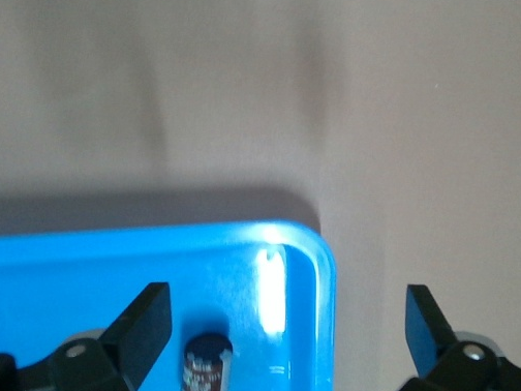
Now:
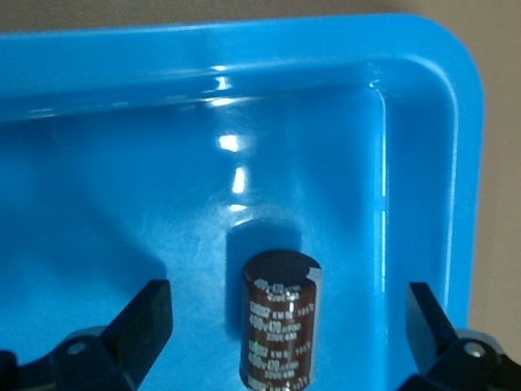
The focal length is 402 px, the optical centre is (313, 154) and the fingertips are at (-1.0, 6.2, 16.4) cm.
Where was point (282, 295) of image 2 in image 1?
[200, 366]
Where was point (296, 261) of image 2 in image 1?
[219, 342]
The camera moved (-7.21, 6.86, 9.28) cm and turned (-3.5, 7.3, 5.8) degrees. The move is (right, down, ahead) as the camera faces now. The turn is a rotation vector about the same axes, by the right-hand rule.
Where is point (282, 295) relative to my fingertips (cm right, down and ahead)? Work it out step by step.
Same point in image 1: (200, 366)
Lens distortion: small
With the camera's turn undone = (200, 366) rotated by (3.5, -7.3, -5.8) degrees = (168, 356)
Disparity in x = 168 - 282 = -114 px
Pixels from centre = 168 - 313 = -145 px
Depth = (focal length · move right - pixels from centre · move ahead) / disparity = (402 · (-7.21) - (-145) · 9.28) / (-114) = (-2898.42 - (-1345.6)) / (-114) = -1552.82 / (-114) = 13.6 cm
Right of the camera = (x - centre x) · depth / focal length = (282 - 313) · 13.6 / 402 = -1.0 cm
Down from the camera = (y - centre y) · depth / focal length = (295 - 154) · 13.6 / 402 = 4.8 cm
Offset = (right, down, depth) - fingertips = (-1.0, 4.8, 13.6) - (-1.0, 6.2, 16.4) = (0.0, -1.4, -2.8) cm
Between the fingers? maybe
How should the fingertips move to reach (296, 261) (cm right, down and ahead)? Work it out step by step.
Same point in image 1: (219, 342)
Lens distortion: small
With the camera's turn undone = (219, 342) rotated by (3.5, -7.3, -5.8) degrees = (185, 330)
Disparity in x = 185 - 296 = -111 px
Pixels from centre = 185 - 313 = -128 px
Depth = (focal length · move right - pixels from centre · move ahead) / disparity = (402 · (-7.21) - (-128) · 9.28) / (-111) = (-2898.42 - (-1187.84)) / (-111) = -1710.58 / (-111) = 15.4 cm
Right of the camera = (x - centre x) · depth / focal length = (296 - 313) · 15.4 / 402 = -0.7 cm
Down from the camera = (y - centre y) · depth / focal length = (261 - 154) · 15.4 / 402 = 4.1 cm
Offset = (right, down, depth) - fingertips = (-0.7, 4.1, 15.4) - (-1.0, 6.2, 16.4) = (0.3, -2.1, -1.0) cm
Between the fingers? no
